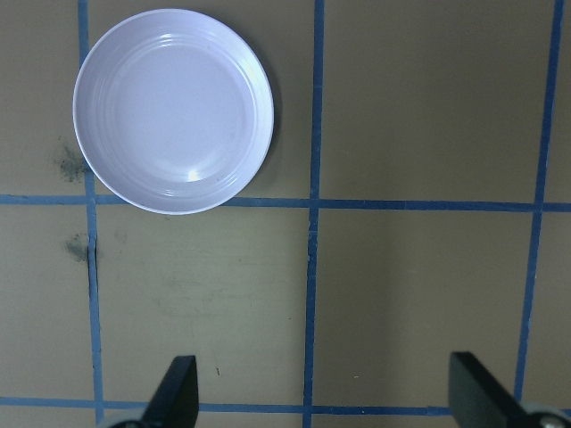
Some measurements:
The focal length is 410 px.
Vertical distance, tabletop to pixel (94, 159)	2.2 centimeters
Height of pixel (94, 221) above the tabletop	0.0 centimeters
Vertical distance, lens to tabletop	43.8 centimeters
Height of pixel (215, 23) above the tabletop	2.2 centimeters
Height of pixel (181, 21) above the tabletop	1.8 centimeters
